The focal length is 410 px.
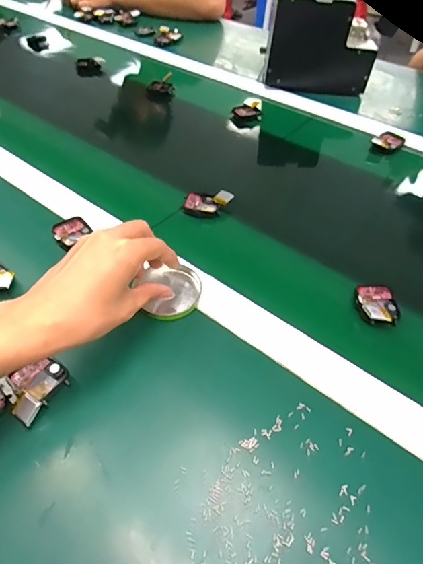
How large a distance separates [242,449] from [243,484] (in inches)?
0.93

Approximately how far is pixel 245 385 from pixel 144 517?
12.2 centimetres

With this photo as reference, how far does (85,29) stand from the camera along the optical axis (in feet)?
3.277

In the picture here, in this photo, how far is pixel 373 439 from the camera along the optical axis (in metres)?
0.314

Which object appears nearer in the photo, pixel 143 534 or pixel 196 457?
pixel 143 534

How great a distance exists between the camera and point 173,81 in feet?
4.568

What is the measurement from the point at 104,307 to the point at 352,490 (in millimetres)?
216

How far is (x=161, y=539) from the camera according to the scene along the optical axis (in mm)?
267

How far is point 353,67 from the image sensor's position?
0.709m

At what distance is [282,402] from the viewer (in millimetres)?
330

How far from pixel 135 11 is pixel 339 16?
0.593m

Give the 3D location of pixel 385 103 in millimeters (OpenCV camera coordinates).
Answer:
(316, -326, 744)

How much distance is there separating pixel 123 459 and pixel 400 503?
19.6 cm

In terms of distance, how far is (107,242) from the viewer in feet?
0.988

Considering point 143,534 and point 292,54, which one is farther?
point 292,54

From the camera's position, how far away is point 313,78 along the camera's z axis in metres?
0.730

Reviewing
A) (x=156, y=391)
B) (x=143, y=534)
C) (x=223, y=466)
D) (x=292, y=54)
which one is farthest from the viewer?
(x=292, y=54)

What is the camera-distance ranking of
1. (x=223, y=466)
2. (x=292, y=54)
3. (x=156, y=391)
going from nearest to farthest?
(x=223, y=466) < (x=156, y=391) < (x=292, y=54)

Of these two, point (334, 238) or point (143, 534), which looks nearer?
point (143, 534)

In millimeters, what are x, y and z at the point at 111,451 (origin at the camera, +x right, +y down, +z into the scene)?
(-74, 126, 303)

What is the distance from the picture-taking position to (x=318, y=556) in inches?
10.28

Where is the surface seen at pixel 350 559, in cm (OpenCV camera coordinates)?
(8.7, 17.5, 26.1)

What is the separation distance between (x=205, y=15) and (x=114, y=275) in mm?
1007
